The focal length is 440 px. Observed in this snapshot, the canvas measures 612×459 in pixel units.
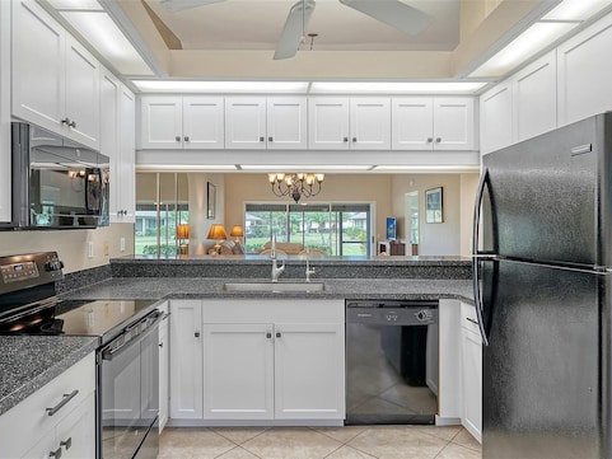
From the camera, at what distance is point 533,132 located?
264 centimetres

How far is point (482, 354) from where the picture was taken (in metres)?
2.20

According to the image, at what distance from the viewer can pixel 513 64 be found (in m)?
2.74

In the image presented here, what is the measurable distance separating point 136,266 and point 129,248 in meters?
0.33

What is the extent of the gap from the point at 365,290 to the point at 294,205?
7057 mm

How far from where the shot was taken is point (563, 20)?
2197mm

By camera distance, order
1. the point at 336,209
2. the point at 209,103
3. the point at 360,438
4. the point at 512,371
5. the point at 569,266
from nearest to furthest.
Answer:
the point at 569,266 < the point at 512,371 < the point at 360,438 < the point at 209,103 < the point at 336,209

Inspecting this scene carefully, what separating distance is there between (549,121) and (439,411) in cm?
176

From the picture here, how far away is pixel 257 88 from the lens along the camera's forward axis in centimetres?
300

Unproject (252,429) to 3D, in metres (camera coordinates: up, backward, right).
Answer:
(-1.21, -2.65, -0.33)

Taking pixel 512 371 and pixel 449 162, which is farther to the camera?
pixel 449 162

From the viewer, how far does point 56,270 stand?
2.19 m

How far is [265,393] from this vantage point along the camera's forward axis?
8.54ft

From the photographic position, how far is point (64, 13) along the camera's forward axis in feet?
6.18

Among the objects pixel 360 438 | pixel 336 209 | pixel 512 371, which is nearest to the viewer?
pixel 512 371

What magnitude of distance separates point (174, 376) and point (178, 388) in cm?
7

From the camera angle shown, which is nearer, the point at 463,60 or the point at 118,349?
the point at 118,349

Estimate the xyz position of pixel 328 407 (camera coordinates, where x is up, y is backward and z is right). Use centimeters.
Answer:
(-106, -264, 13)

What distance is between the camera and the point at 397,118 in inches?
125

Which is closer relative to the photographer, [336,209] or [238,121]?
[238,121]

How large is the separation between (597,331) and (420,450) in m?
1.40

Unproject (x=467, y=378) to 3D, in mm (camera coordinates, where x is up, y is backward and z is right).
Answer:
(-850, -2592, 915)

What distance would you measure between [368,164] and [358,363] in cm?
138
